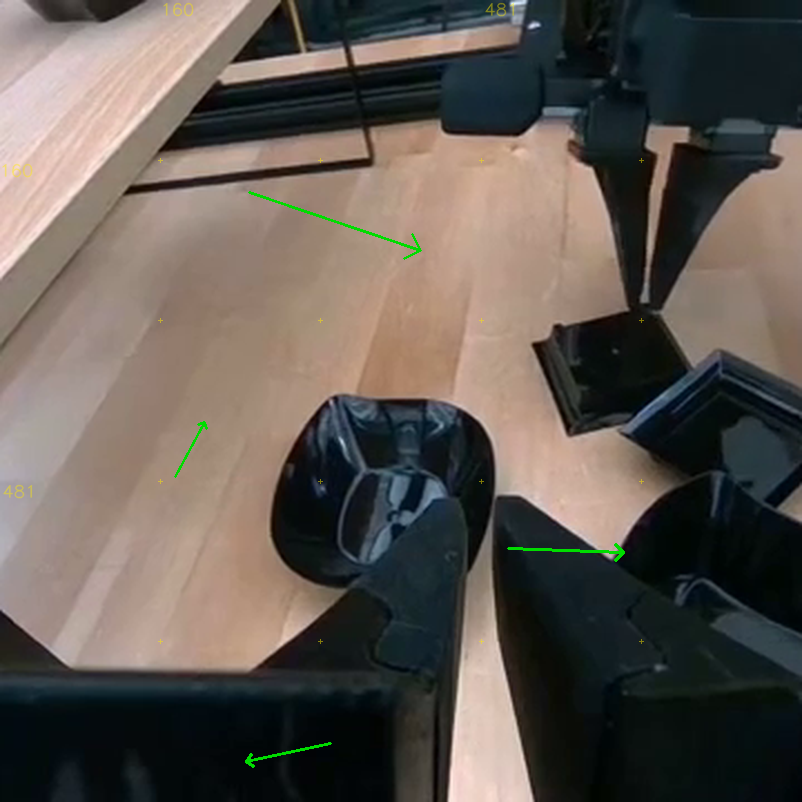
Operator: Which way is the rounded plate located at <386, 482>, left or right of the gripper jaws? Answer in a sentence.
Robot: The answer is left.
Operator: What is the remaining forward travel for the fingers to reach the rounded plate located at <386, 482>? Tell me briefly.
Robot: Roughly 6.0 in ahead of the tips.
